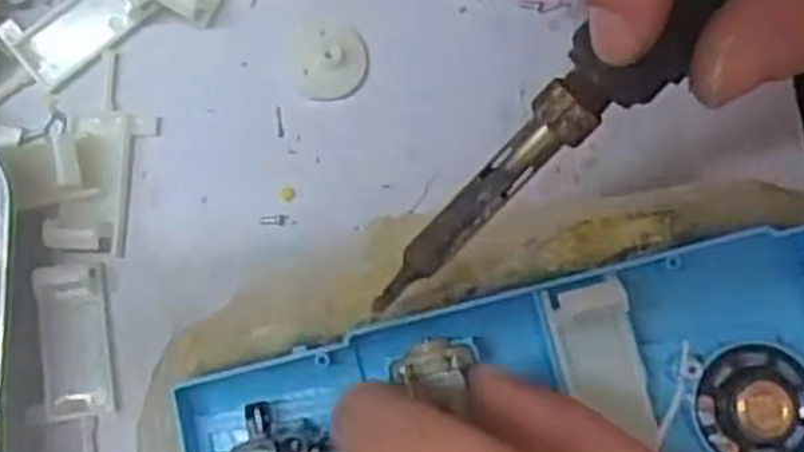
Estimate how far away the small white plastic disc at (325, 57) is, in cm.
27.9
